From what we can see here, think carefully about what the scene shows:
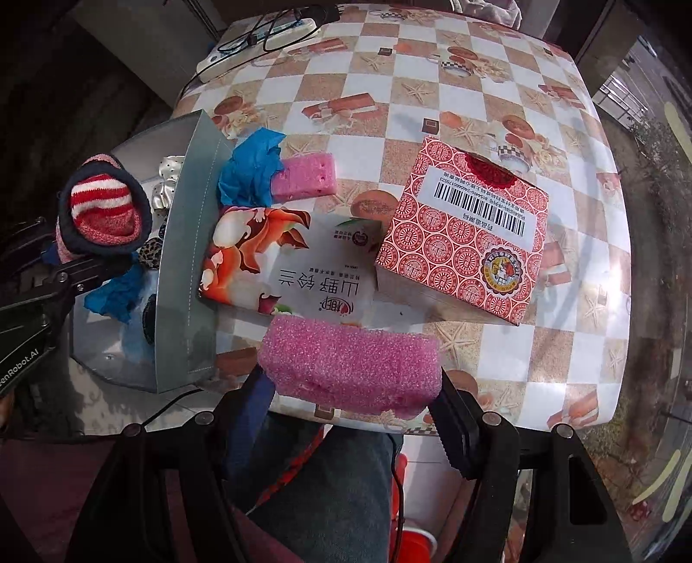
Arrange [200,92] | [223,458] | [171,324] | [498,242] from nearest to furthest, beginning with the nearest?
[223,458] < [498,242] < [171,324] < [200,92]

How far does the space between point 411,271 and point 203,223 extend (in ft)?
0.75

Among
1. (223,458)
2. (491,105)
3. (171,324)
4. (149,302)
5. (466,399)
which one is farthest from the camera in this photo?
(491,105)

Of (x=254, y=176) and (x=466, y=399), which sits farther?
(x=254, y=176)

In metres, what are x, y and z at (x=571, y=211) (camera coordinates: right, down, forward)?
(0.289, -0.109, 0.244)

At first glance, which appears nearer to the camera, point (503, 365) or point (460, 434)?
point (460, 434)

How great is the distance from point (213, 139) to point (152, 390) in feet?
0.87

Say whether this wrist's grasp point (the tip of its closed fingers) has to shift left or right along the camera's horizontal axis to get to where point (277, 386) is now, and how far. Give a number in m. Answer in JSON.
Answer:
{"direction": "left", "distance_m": 0.031}

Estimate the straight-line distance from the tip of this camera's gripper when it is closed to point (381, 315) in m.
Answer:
0.14

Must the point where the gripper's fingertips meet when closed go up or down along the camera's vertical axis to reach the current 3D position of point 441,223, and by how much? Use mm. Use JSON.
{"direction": "up", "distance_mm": 70}

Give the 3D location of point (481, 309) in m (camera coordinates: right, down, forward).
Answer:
(0.061, 0.006, 0.112)

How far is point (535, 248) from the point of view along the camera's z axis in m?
0.11

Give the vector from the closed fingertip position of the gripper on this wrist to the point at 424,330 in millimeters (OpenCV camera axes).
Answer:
(74, -2, 129)

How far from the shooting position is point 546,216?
4.24 inches

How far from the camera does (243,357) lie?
0.892 ft

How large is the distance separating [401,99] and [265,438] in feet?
1.80

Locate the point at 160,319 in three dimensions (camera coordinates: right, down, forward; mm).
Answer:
(-160, 20, 186)

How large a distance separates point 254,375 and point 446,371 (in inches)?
8.19

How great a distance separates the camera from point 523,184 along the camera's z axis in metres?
0.11

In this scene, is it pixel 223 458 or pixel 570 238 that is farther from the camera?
pixel 570 238

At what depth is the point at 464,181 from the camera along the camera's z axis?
0.374ft

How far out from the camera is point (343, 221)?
21.1 cm

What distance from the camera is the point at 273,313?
0.696 ft

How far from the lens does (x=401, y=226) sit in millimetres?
117

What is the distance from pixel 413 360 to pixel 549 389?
0.862ft

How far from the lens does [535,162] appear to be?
253 mm

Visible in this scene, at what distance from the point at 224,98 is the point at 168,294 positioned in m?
0.34
